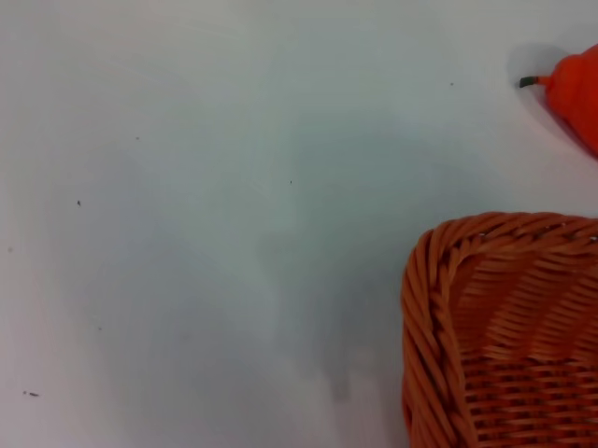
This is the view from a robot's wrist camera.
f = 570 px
What's the z-distance of the basket at (505, 337) from the camera? Reply in plain English.
Answer: About 10.2 inches.
how far away is the orange at (578, 93) from the camera in this shot
Reply in plain English.
Answer: Approximately 13.4 inches.
Does pixel (240, 107) fall at a range of less than 17 inches from the camera? Yes or no?
Answer: yes
Distance of pixel (126, 199) from camera < 21 inches? Yes or no?
Answer: yes
Give me the depth of pixel (183, 166). Reply in plain English.
Answer: Approximately 11.1 inches.
Distance to pixel (403, 210) exceeds distance to pixel (593, 308) by how much? Reply in plain English.
Answer: I'd say 2.2 inches.
